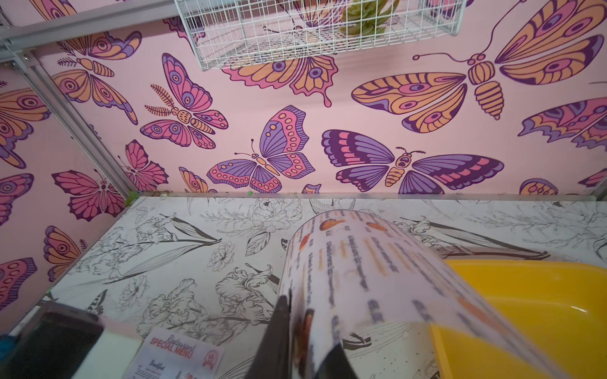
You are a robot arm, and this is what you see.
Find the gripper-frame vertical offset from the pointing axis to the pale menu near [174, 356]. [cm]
Looks like 27.9 cm down.
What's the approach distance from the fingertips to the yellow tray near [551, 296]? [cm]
Approx. 14.4 cm.
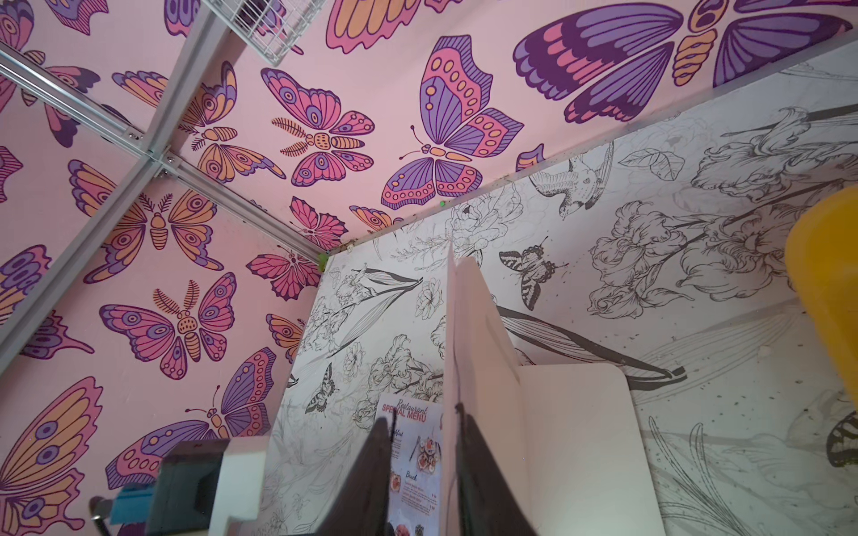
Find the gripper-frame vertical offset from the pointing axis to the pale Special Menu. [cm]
Looks like 27.8 cm down.
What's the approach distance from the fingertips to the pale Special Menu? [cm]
Approx. 16.8 cm.
